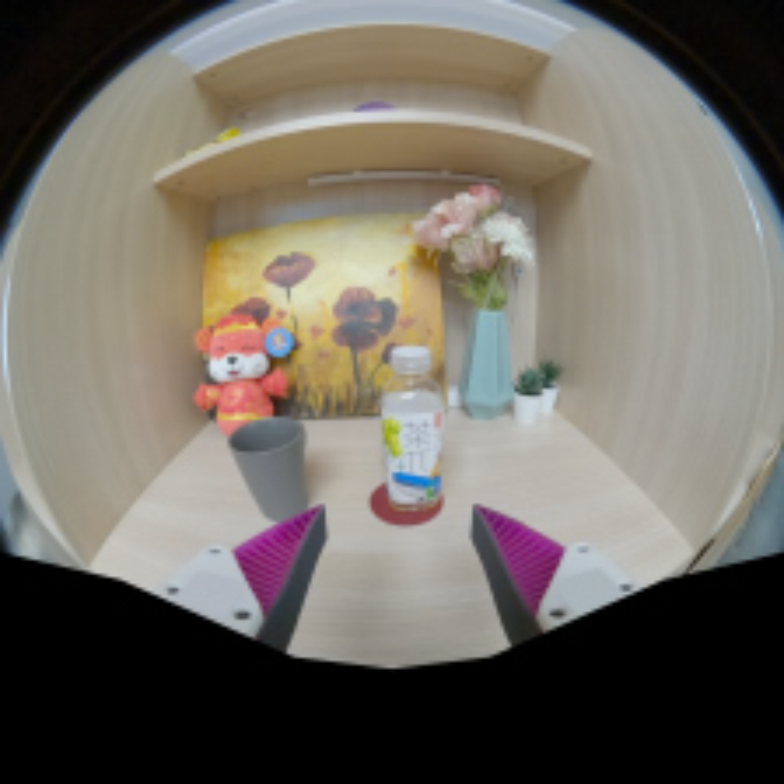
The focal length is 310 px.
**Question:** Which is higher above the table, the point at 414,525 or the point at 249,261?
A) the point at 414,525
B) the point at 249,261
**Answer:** B

